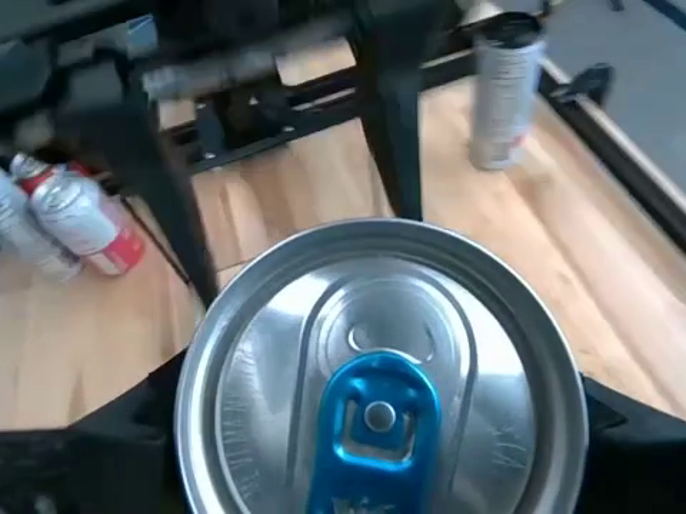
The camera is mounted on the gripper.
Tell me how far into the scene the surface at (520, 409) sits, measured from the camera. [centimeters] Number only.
6.9

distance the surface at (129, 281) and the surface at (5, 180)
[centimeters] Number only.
16.2

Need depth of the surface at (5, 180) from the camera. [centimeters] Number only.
43.7

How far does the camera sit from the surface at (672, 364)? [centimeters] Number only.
39.8

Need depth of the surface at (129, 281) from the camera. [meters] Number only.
0.526

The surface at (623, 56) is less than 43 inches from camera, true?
no

